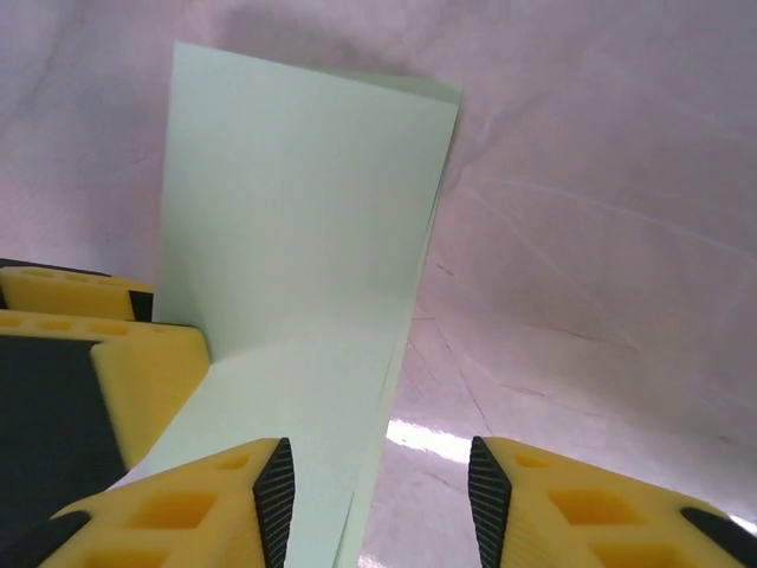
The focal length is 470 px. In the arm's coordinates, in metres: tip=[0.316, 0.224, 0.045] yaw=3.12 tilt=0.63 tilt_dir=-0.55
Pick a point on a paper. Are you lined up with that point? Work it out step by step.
Paper: at (303, 172)
Spot straight below the gripper: (455, 396)
Gap right in the picture ≈ -0.044 m
Gap up in the picture ≈ 0.061 m
Picture right, in the arm's axes = (cos(yaw), sin(yaw)) = (cos(3.12), sin(3.12)) = (-1.000, 0.022)
Picture up, in the arm's axes = (-sin(yaw), cos(yaw)) = (-0.022, -1.000)
Move = gap right × picture right + gap up × picture up = -0.044 × (-1.000, 0.022) + 0.061 × (-0.022, -1.000) = (0.043, -0.062) m
New position = tip + move = (0.316, 0.224) + (0.043, -0.062) = (0.359, 0.162) m
Distance to move = √(0.043² + (-0.062)²) = 0.075 m
Lined up (within 0.02 m)? 0.075 ≥ 0.02, so no
